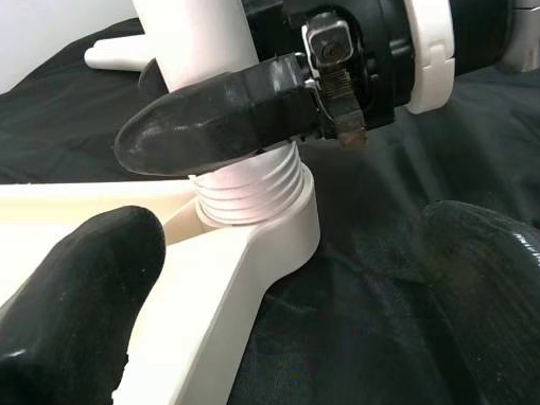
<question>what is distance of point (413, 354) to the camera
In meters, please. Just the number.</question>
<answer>0.17</answer>
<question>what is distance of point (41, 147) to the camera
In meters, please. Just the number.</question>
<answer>0.37</answer>
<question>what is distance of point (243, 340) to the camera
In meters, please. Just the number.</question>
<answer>0.18</answer>
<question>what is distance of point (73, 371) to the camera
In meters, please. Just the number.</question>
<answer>0.06</answer>
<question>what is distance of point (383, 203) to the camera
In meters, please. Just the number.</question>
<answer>0.23</answer>
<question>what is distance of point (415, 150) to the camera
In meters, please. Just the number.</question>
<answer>0.26</answer>
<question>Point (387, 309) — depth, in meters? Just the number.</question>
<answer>0.18</answer>
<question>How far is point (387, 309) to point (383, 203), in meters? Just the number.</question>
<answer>0.07</answer>
